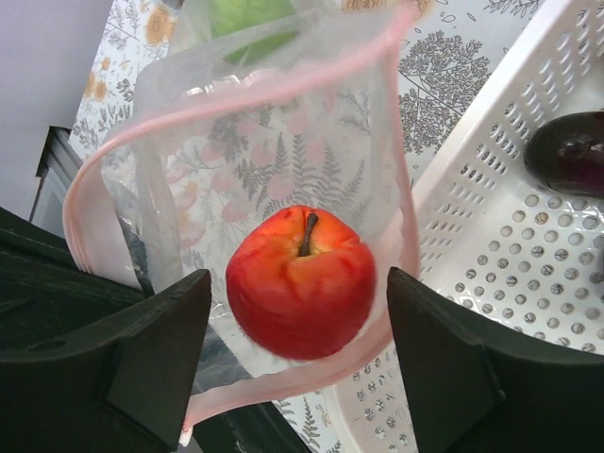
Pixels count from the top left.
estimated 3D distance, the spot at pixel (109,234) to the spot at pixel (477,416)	112 millimeters.
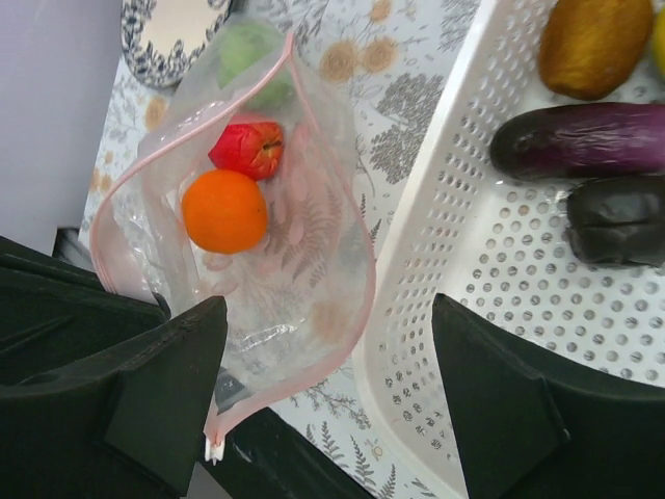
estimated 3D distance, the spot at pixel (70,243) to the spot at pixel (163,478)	679 millimeters.
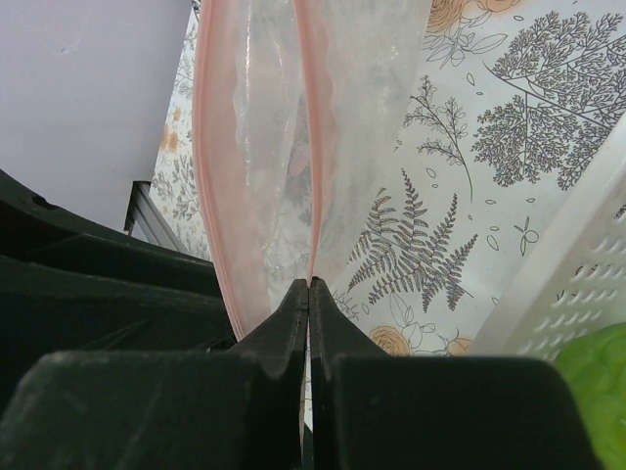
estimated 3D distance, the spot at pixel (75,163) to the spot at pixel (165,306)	530 millimeters.
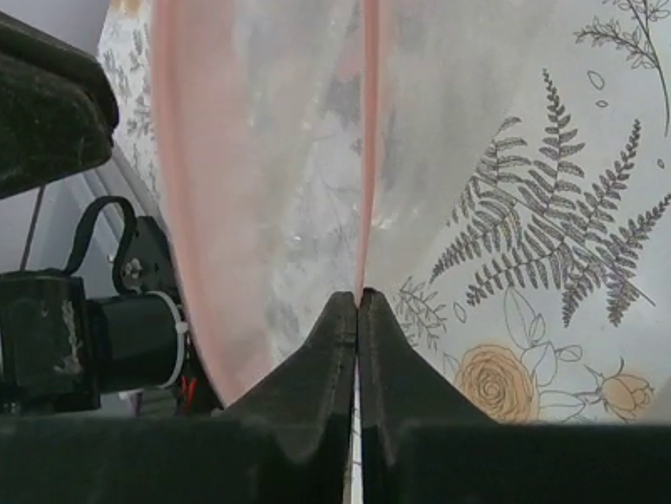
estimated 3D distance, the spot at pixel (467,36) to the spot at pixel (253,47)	145 millimeters.
